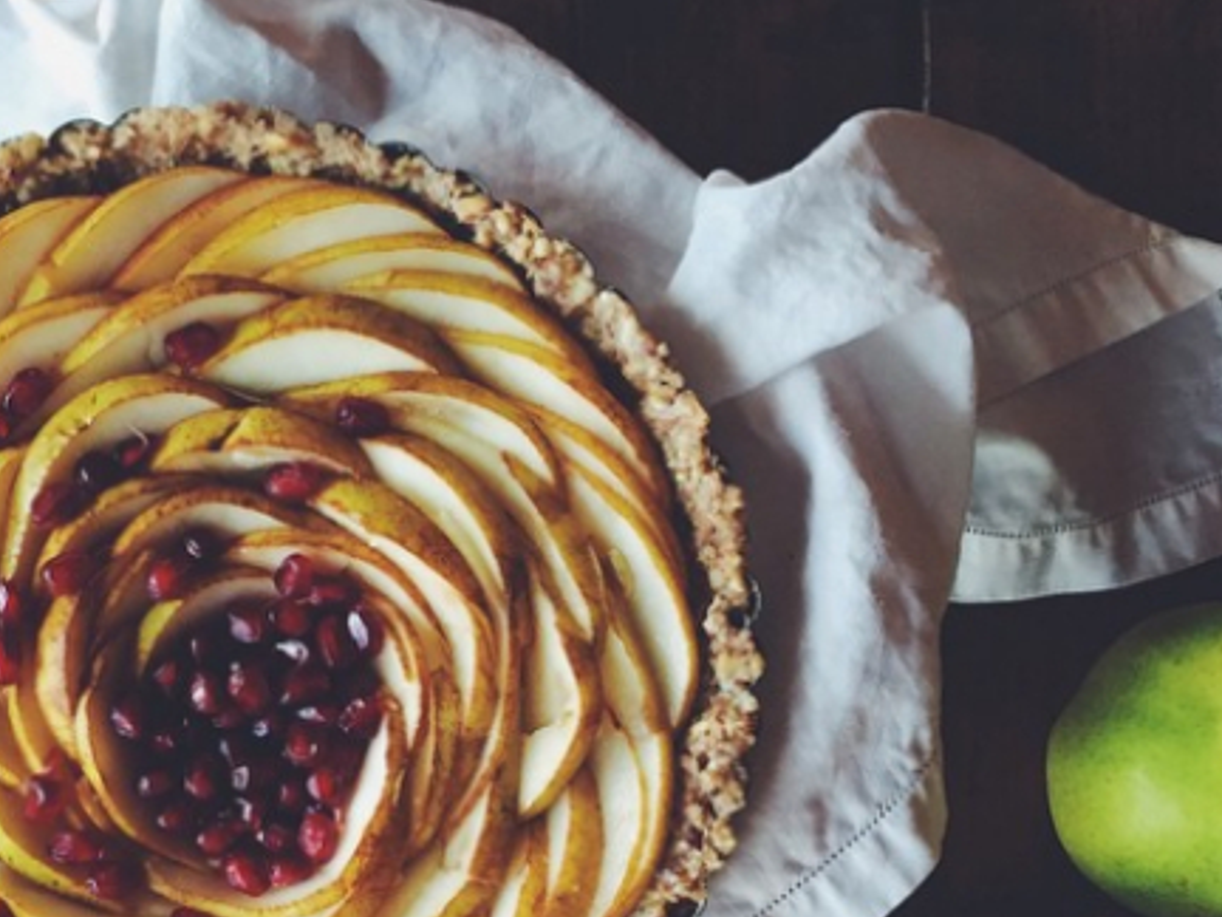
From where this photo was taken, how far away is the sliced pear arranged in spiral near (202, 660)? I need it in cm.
68.0

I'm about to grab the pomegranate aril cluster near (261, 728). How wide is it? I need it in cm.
6.8

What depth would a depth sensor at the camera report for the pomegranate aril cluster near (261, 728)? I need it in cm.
67.6

